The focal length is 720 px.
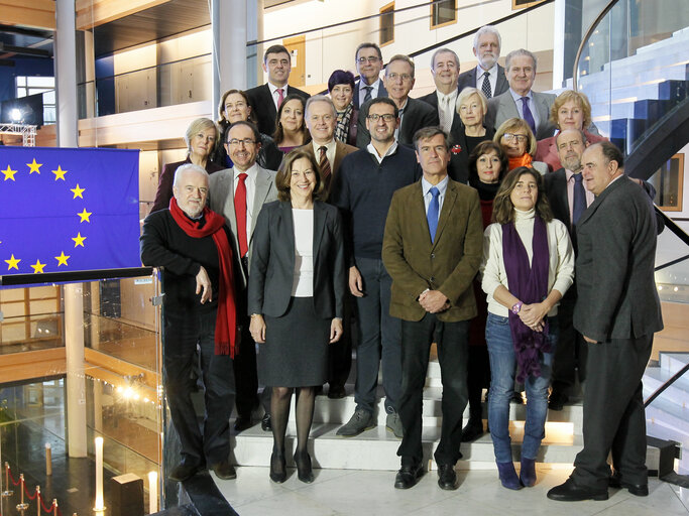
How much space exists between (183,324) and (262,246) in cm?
52

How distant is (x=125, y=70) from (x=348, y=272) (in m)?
10.5

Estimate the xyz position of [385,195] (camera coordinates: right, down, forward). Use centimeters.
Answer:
(20, -31, 353)

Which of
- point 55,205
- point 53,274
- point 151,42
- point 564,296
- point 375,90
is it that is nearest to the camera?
point 53,274

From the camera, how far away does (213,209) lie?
3.64 m

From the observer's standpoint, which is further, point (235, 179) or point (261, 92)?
point (261, 92)

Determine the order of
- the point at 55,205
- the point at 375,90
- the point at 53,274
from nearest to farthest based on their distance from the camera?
1. the point at 53,274
2. the point at 375,90
3. the point at 55,205

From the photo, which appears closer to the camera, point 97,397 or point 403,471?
point 403,471

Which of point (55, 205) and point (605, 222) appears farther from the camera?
point (55, 205)

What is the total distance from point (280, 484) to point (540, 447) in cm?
132

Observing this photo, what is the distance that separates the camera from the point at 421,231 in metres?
3.29

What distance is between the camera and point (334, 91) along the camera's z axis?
4056 millimetres

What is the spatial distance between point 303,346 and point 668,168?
764cm

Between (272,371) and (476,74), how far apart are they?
97.2 inches

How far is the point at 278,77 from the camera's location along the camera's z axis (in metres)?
4.48

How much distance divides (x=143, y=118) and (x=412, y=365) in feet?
29.5

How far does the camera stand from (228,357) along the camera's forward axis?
344cm

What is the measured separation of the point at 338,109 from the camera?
4.15 meters

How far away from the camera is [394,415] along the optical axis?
3631mm

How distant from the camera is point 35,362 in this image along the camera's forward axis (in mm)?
3351

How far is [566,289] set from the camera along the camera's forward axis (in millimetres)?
3306

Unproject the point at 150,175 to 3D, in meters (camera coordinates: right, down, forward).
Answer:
(-3.17, -1.34, 11.84)

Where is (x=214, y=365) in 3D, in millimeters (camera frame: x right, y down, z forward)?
(-616, 508, 3423)
